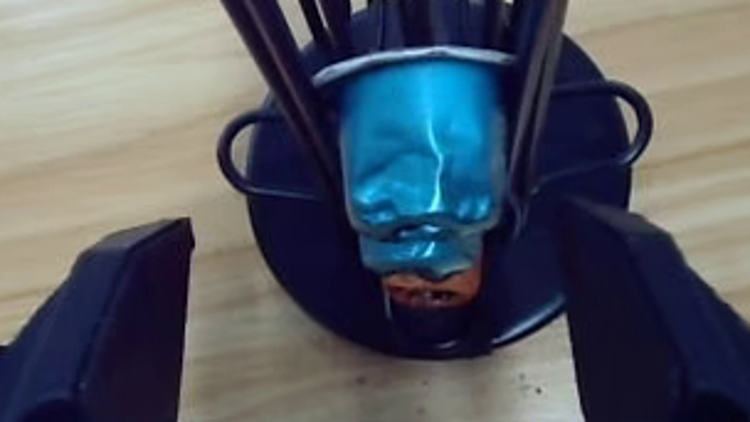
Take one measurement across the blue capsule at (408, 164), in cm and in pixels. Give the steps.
Physical size ~ 2.6 cm
Opposite edges: (341, 164), (506, 164)
Size in pixels = 506 - 341 = 165 px
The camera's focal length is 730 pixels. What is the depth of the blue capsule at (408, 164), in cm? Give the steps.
Distance = focal length * physical size / size in pixels = 730 * 2.6 / 165 = 11.5 cm
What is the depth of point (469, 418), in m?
0.20
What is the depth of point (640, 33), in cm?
22.1
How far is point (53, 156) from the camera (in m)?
0.23
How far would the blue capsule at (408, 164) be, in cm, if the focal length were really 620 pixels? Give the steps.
Distance = focal length * physical size / size in pixels = 620 * 2.6 / 165 = 9.8 cm
